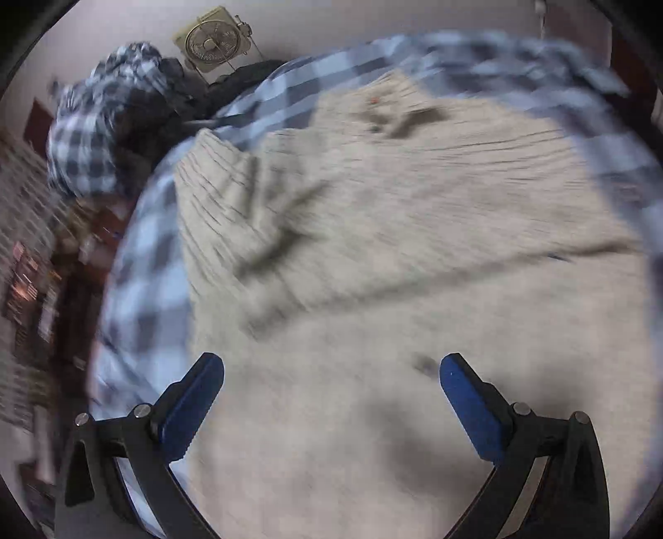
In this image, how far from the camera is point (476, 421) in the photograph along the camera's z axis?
0.232 feet

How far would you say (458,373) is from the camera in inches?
3.53

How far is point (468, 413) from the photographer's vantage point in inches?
3.01

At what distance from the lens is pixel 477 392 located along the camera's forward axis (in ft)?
0.24
